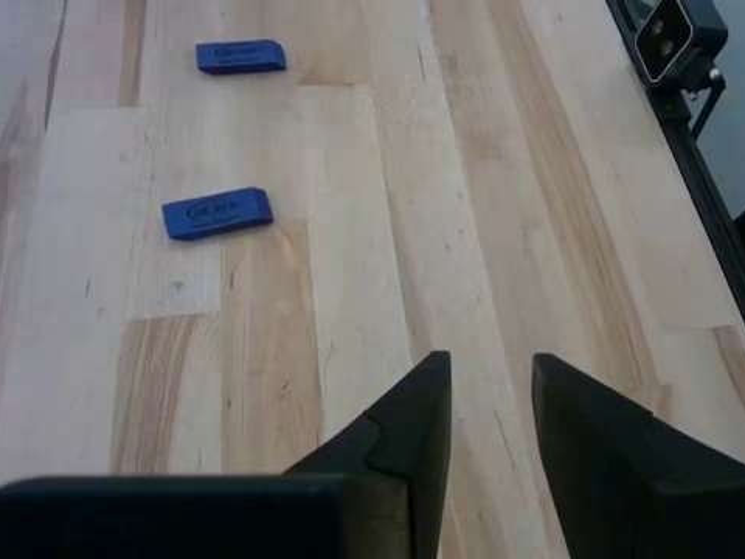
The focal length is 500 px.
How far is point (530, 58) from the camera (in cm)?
33.8
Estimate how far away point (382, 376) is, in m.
0.234
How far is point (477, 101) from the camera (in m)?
0.314
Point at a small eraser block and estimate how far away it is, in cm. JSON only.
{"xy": [233, 210], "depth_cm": 25.0}
